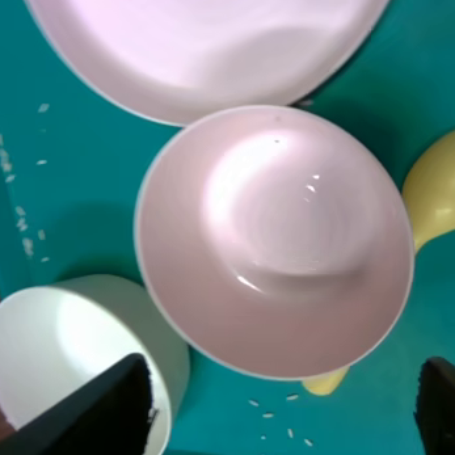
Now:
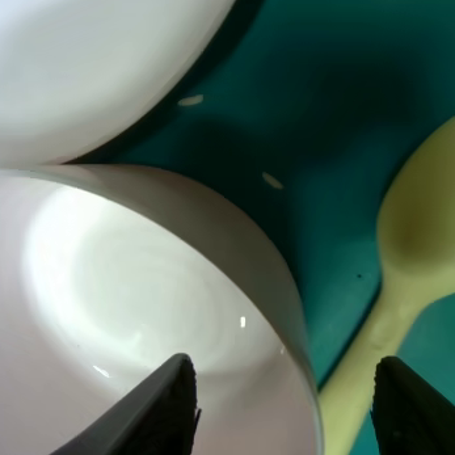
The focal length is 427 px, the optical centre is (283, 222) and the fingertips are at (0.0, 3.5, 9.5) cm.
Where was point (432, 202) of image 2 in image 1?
[435, 177]
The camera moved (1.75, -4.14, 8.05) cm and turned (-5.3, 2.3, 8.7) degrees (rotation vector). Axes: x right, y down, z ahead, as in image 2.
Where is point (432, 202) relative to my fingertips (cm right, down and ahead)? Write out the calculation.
In image 1: (435, 177)
Lens distortion: small
Corrected for the turn = (435, 177) rotated by (5.3, -2.3, -8.7) degrees = (407, 116)
Disparity in y = 116 − 202 = -86 px
Pixels from centre = 116 − 222 = -106 px
Depth = (focal length × move down − pixels from centre × move ahead) / disparity = (427 × (-4.14) − (-106) × 8.05) / (-86) = (-1767.78 − (-853.3)) / (-86) = -914.48 / (-86) = 10.6 cm
Right of the camera = (x − centre x) × depth / focal length = (432 − 283) × 10.6 / 427 = 3.7 cm
Down from the camera = (y − centre y) × depth / focal length = (202 − 222) × 10.6 / 427 = -0.5 cm
Offset = (right, down, depth) − fingertips = (3.7, -0.5, 10.6) − (0.0, 3.5, 9.5) = (3.7, -4.0, 1.1) cm
Between the fingers? no
